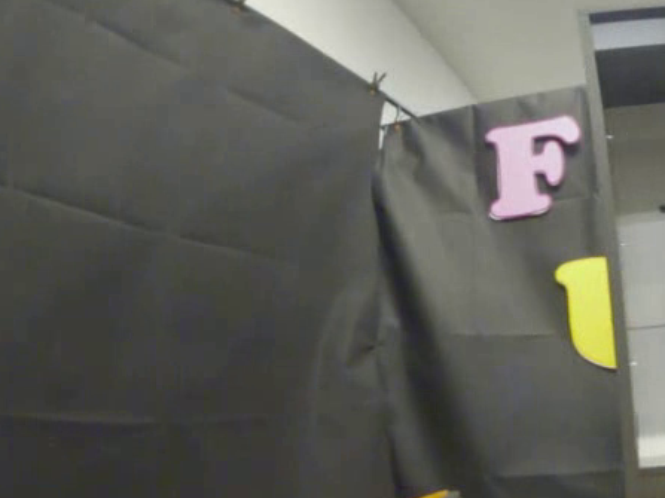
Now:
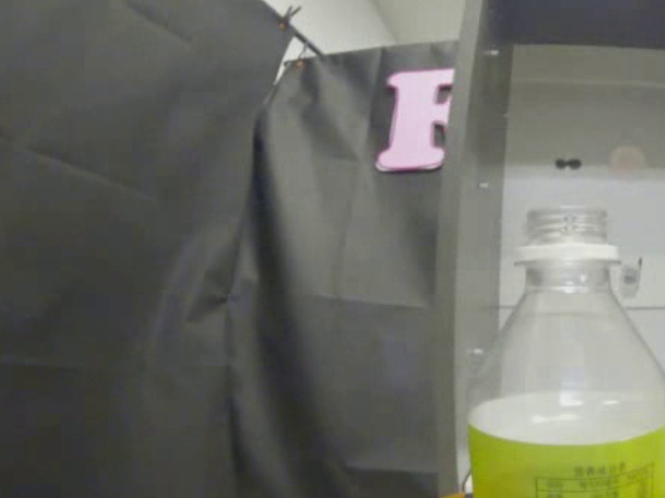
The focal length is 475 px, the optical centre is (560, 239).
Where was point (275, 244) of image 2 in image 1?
[413, 292]
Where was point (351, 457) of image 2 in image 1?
[500, 468]
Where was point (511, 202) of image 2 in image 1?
[627, 245]
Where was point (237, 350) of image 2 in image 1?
[390, 386]
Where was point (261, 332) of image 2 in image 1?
[410, 369]
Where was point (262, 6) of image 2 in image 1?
[351, 77]
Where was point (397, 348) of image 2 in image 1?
[537, 370]
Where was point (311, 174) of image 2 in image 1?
[433, 229]
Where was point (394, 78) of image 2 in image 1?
[491, 134]
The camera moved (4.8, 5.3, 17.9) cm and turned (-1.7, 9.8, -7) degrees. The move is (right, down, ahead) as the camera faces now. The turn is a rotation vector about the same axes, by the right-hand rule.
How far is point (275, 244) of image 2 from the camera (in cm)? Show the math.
Same point in image 1: (413, 292)
Lens distortion: too large to triangulate
Depth by eye ~ 96.5 cm
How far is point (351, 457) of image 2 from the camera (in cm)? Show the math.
Same point in image 1: (500, 468)
Lens distortion: too large to triangulate
Depth by eye ~ 83.3 cm
